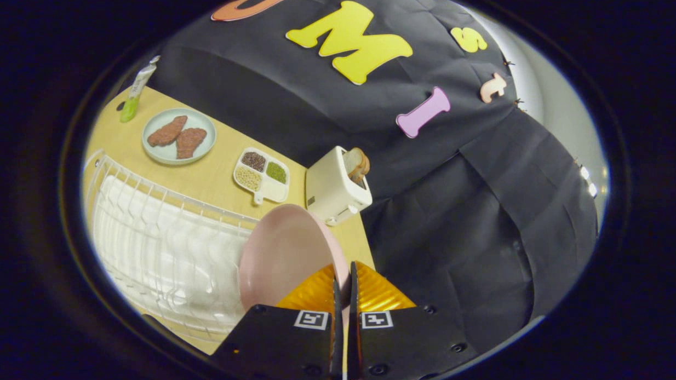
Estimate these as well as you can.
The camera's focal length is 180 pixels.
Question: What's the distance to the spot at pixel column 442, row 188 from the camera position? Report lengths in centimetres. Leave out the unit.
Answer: 85.6

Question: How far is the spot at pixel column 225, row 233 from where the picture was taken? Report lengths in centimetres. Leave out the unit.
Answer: 28.8

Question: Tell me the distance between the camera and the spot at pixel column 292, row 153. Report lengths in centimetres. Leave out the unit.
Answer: 66.5

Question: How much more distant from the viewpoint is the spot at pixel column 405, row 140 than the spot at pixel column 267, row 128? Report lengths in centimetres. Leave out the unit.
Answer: 16.5

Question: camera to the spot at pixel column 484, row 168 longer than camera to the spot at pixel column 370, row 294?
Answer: Yes.

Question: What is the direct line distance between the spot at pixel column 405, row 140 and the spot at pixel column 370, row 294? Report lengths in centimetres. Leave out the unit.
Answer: 76.4

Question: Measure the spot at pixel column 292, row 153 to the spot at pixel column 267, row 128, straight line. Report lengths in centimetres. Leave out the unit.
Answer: 15.6

